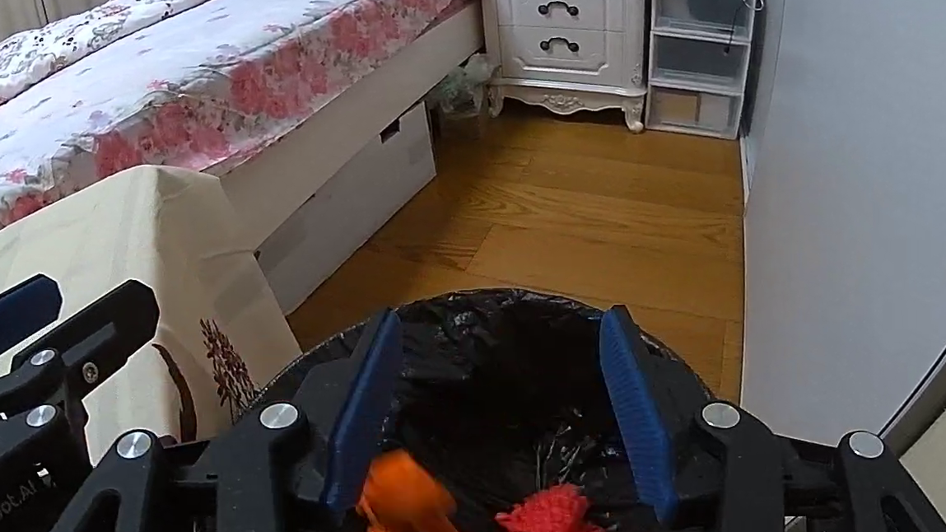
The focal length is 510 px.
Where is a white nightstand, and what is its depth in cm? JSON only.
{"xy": [562, 16], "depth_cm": 149.3}
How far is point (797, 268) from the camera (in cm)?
62.8
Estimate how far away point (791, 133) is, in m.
0.797
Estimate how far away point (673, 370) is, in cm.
9.0
